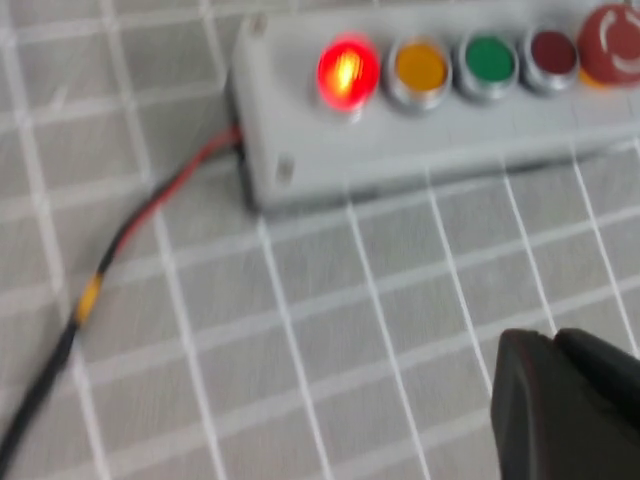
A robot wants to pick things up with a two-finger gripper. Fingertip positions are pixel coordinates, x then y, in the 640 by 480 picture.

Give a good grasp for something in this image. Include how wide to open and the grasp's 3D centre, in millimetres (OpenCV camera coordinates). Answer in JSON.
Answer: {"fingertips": [[293, 47], [388, 118]], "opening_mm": 48, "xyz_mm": [12, -68, 249]}

